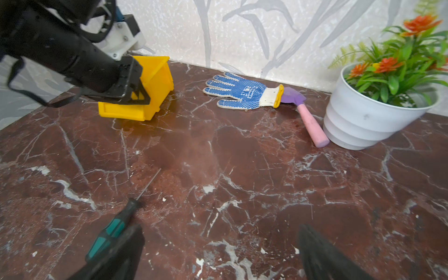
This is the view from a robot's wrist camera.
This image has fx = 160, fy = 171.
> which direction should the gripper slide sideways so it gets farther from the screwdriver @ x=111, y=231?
right
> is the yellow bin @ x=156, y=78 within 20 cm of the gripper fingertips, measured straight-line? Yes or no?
no
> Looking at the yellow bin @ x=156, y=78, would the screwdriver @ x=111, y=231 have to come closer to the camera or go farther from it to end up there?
farther
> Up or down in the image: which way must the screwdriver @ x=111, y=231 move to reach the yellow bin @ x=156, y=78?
up
